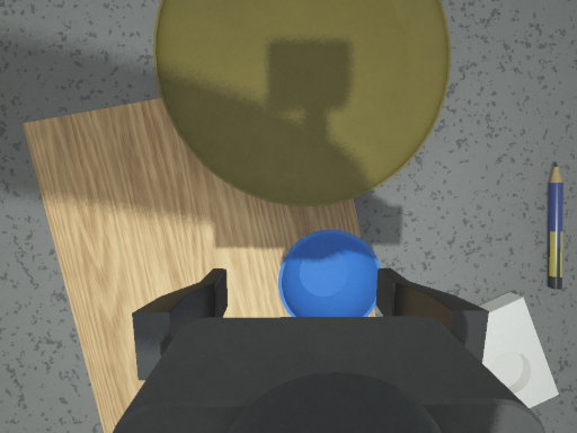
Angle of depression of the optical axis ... 85°
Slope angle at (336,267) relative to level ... 0°
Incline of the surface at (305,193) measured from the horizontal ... 22°
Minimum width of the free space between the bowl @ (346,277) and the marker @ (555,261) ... 0.19 meters
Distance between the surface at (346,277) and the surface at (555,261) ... 0.22 meters
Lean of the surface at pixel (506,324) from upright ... 90°
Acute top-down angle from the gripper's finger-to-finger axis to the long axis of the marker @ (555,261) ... 87°
